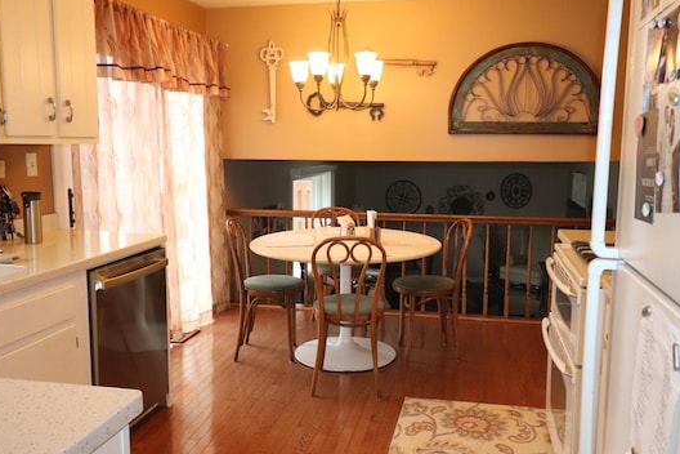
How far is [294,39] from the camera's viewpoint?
4891 mm

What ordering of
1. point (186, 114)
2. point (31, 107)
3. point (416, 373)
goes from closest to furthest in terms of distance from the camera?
point (31, 107) → point (416, 373) → point (186, 114)

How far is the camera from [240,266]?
3896mm

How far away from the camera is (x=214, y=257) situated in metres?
4.95

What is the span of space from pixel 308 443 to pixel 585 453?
1.61 meters

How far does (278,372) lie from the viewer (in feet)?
12.0

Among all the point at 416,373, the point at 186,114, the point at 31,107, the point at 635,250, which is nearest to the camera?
the point at 635,250

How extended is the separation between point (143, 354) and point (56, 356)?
0.58m

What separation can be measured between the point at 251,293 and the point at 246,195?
1.74 metres

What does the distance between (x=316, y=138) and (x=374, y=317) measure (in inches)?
81.1

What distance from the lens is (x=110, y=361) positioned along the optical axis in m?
2.72

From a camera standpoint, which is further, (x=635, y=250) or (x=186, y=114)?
(x=186, y=114)

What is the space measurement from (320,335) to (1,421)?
2.40m

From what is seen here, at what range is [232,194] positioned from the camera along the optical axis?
5.26 meters

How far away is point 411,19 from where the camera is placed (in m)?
4.68

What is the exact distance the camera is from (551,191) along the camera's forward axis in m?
5.66

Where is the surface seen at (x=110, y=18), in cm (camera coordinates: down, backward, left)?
(-117, -350, 130)

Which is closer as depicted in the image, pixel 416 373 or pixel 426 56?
pixel 416 373

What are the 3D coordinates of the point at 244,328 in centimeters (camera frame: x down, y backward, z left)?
(64, -390, 61)

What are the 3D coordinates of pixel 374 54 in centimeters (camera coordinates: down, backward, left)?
(-107, -383, -21)

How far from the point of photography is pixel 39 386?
45.4 inches

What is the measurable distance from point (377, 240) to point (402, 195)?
8.17 ft
